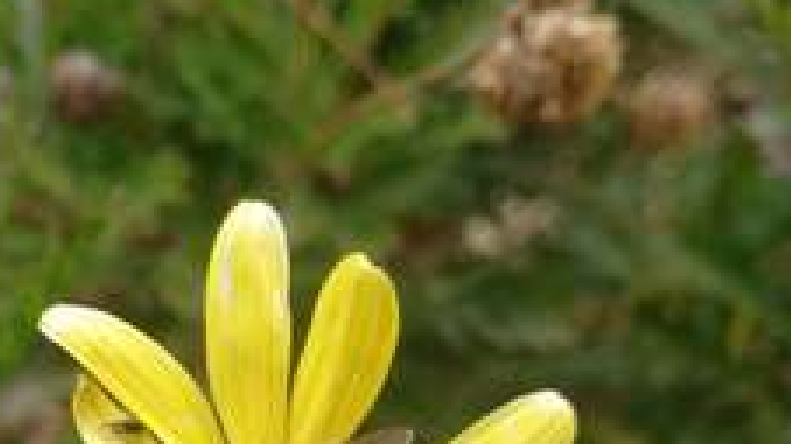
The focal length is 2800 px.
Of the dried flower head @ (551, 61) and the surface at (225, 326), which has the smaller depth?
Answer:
the surface at (225, 326)
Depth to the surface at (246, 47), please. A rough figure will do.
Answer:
about 237 millimeters
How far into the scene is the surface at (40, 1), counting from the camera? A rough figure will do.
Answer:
about 229 millimeters
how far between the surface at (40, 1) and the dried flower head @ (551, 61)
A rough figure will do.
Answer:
about 43 millimeters
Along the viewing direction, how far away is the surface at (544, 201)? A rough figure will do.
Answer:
about 246 millimeters
